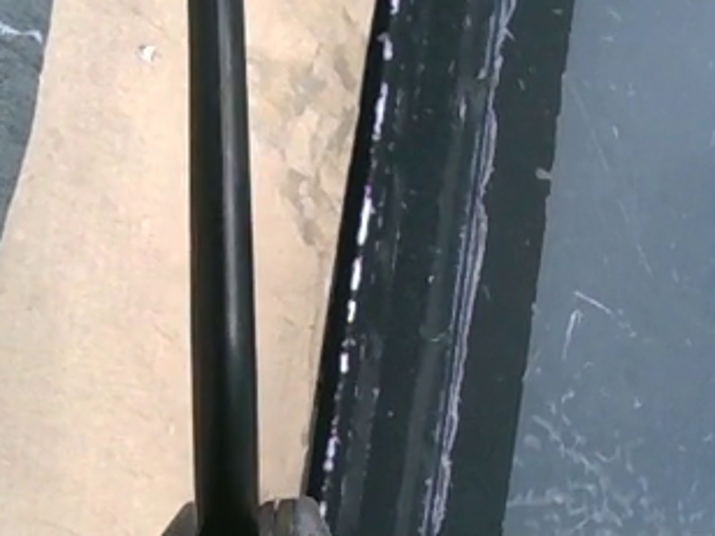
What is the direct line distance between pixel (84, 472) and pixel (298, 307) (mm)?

105

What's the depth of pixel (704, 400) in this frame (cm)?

57.8

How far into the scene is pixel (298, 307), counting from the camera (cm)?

37.8

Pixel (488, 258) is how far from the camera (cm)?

44.5

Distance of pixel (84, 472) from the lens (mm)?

313

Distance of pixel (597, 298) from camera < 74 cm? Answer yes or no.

Yes

